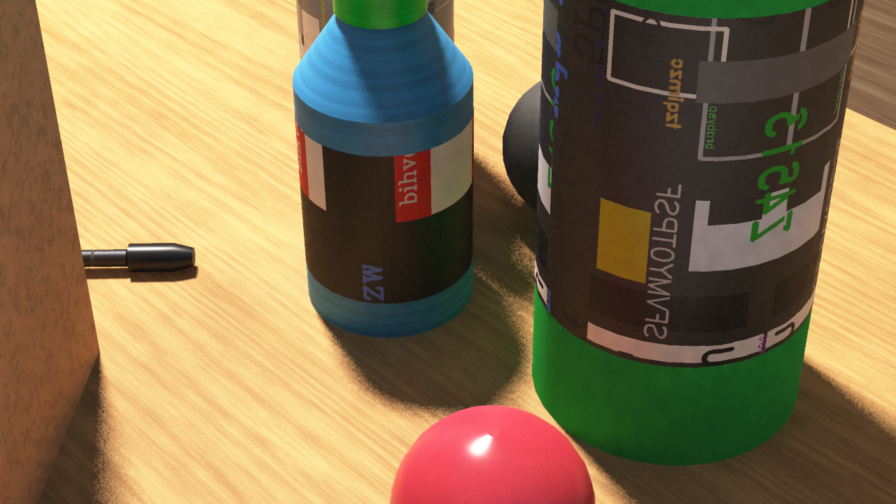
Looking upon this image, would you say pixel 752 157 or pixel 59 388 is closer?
pixel 752 157

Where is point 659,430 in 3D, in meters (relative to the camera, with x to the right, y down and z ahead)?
(0.065, 0.055, 0.471)

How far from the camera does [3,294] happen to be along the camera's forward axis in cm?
43.2

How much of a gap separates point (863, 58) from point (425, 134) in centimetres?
36.5

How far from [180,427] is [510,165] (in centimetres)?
15.7

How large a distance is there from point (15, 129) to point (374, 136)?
4.31 inches

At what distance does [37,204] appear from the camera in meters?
0.457

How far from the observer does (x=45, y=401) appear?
47.2cm

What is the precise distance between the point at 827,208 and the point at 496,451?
0.128m

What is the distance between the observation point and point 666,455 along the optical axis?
0.477 meters

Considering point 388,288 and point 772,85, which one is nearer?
point 772,85

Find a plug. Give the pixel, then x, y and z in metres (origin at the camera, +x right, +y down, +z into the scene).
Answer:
(143, 257), at (-0.109, 0.002, 0.555)

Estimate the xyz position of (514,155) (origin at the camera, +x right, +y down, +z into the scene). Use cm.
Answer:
(2.4, -3.5, 56.2)

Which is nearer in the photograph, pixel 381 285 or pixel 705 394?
pixel 705 394

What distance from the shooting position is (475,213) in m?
0.590

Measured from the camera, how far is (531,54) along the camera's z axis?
690 millimetres

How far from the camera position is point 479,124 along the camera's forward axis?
643 mm

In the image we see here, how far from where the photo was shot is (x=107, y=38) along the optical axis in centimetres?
70.6
